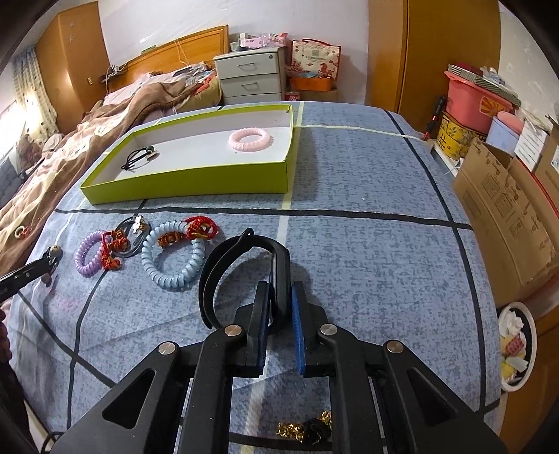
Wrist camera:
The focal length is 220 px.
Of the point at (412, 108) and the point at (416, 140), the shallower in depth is the point at (416, 140).
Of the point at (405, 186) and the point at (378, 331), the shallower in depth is the point at (378, 331).
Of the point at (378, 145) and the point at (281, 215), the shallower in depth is the point at (281, 215).
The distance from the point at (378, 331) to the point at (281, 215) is 11.1 centimeters.
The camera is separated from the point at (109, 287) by 13.6 centimeters.
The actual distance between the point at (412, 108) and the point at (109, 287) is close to 114.7 centimeters.
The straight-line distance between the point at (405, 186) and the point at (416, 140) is 13.0 centimeters.
